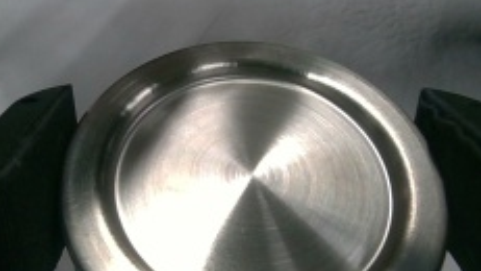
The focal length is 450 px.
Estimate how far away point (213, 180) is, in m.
0.082
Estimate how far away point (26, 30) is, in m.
0.201
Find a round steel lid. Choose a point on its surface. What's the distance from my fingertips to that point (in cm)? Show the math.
Where the fingertips would meet: pixel (236, 139), depth ≈ 10.8 cm
Round steel lid: pixel (255, 194), depth ≈ 8.1 cm
Forward = object depth − fingertip depth = 8.1 − 10.8 = -2.7 cm
Right of the fingertips ≈ 0.2 cm
Down from the fingertips ≈ 1.1 cm
Total distance = √(forward² + right² + down²) = √((-2.7)² + 0.2² + 1.1²) = 2.9 cm
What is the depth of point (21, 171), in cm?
7.5
